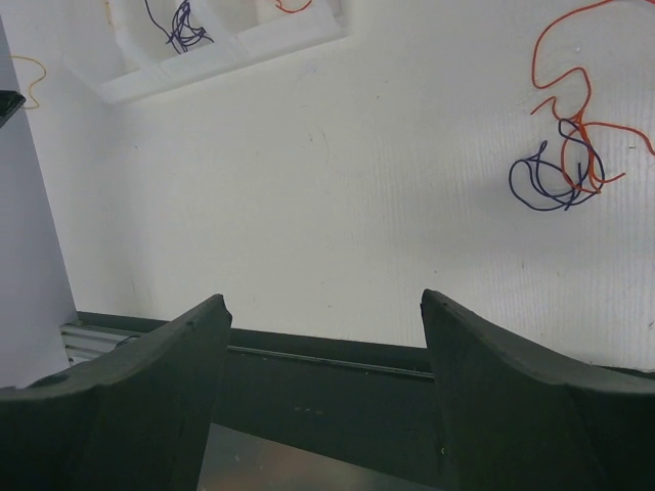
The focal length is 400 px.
Along the viewing direction, how far away is pixel 61,392? Round it.
Answer: 6 centimeters
Along the viewing direction, how far away is pixel 449,406? Round it.
Answer: 12 centimeters
Along the viewing direction, how far away is pixel 423,159? Round it.
Answer: 37 centimeters
Along the viewing direction, how far away is pixel 38,286? Round it.
Answer: 79 centimeters
Along the viewing direction, how far away is pixel 358,278? Round it.
Answer: 44 centimeters
Along the viewing direction, how far away is pixel 583,56? Round it.
Answer: 30 centimeters
Camera-to-pixel 48,120 range? Round it.
Answer: 68 centimeters
